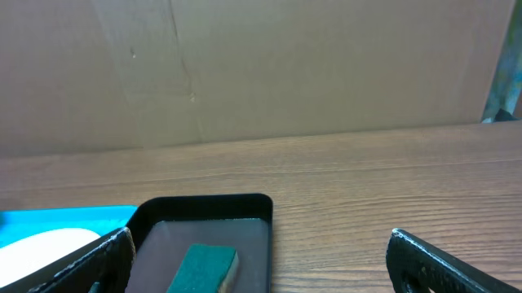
Can you confirm the sponge lies to the right of the end effector? Reply YES or NO. -> NO
Moving forward 7 cm along where it's aimed, does the hand stay short of the sponge? Reply YES or NO. -> YES
